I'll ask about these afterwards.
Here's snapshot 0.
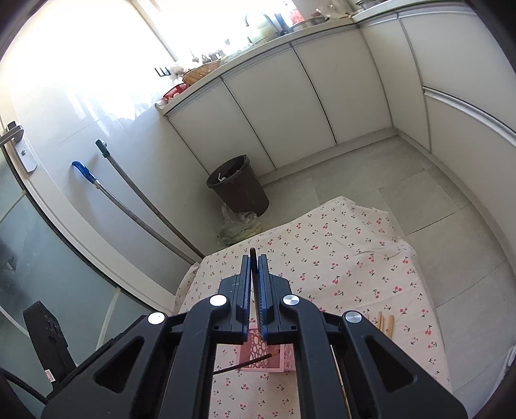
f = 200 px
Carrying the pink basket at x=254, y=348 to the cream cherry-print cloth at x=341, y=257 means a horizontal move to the right in the frame.
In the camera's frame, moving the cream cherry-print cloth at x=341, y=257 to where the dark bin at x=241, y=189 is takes 25cm to the left, 20cm up and 60cm forward.
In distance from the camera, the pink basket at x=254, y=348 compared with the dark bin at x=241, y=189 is closer.
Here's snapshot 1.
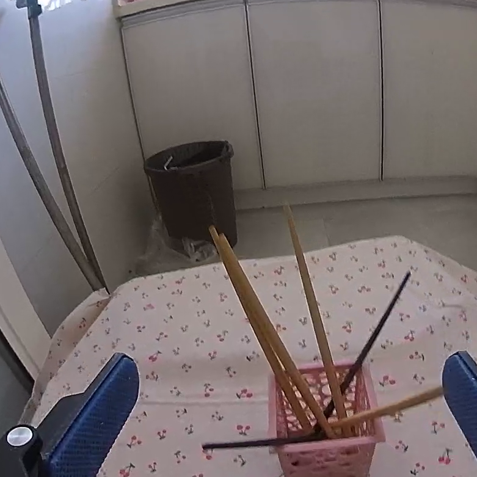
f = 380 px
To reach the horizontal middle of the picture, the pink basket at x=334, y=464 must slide left.
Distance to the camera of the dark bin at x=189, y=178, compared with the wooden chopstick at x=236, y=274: farther.
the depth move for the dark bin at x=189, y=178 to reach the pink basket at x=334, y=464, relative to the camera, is closer
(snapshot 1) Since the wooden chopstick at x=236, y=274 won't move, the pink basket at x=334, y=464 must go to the left in the image to meet it.
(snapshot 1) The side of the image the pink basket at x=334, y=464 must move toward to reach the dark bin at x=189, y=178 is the left.
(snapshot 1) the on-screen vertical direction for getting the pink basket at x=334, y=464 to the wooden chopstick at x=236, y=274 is up
